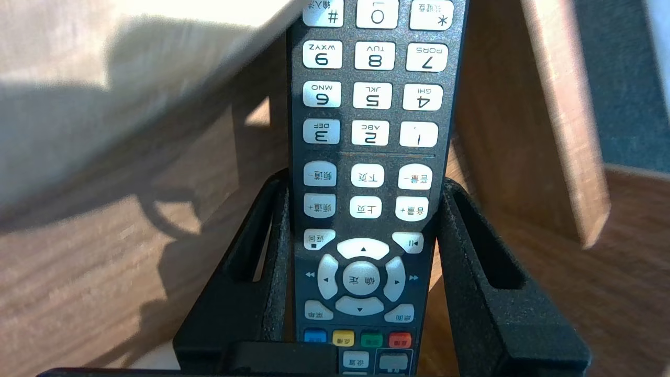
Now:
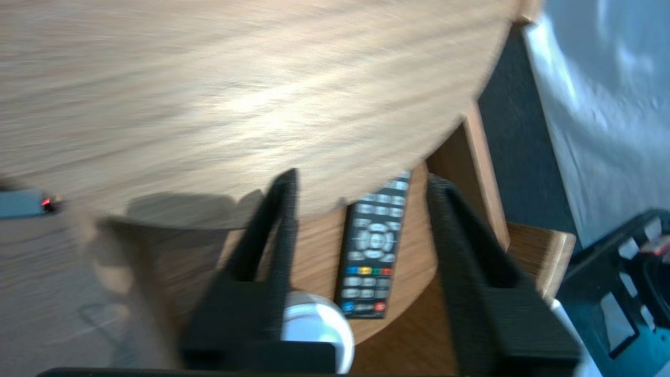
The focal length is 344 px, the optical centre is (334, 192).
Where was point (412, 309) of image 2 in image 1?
hidden
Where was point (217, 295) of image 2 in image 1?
on the gripper
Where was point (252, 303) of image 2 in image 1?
on the gripper
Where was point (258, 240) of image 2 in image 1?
on the gripper
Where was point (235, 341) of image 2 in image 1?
on the gripper
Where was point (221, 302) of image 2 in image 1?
on the gripper
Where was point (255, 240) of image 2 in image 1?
on the gripper
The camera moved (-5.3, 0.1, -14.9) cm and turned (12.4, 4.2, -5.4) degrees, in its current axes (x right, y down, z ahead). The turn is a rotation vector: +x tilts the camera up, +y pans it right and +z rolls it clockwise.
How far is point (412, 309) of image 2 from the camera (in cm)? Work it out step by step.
In image 1: hidden, so can't triangulate
Estimated depth ≈ 32.0 cm
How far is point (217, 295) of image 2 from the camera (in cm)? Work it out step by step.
In image 1: it moves with the camera, so can't triangulate
Estimated depth ≈ 7.9 cm
